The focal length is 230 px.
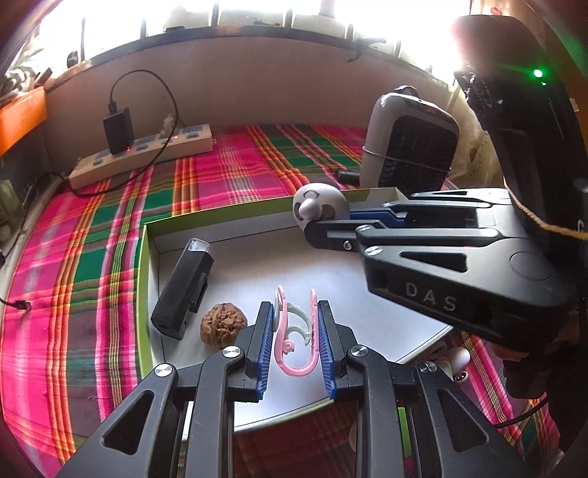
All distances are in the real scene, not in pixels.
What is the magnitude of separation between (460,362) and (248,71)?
508 millimetres

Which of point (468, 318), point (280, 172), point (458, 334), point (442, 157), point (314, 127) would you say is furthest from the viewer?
point (314, 127)

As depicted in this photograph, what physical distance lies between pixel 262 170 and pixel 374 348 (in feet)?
0.787

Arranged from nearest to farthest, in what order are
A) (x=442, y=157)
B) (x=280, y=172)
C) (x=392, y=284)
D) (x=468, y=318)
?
(x=468, y=318), (x=392, y=284), (x=442, y=157), (x=280, y=172)

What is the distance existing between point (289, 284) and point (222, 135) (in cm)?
32.9

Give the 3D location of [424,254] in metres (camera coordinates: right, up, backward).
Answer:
(0.048, -0.002, -0.074)

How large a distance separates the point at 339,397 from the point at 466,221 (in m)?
0.113

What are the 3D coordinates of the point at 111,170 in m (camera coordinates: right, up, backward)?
(-0.276, 0.120, -0.244)

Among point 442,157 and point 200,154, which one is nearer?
point 442,157

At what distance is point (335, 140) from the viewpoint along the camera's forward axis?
0.396m

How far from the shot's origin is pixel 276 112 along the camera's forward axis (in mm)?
408

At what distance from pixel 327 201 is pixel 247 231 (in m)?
0.080

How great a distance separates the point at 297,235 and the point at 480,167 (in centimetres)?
75.4

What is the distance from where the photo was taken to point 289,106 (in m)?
0.406

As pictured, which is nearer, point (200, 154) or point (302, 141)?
point (200, 154)

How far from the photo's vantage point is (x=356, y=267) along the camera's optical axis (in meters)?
0.186

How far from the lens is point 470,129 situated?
0.465 m

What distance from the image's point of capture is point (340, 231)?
126 mm

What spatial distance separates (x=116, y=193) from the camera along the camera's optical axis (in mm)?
225

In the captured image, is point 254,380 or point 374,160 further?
point 374,160

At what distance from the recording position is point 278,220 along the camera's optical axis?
0.195m

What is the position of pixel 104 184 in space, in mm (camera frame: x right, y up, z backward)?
(-280, 97, -237)

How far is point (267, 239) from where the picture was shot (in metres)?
0.193
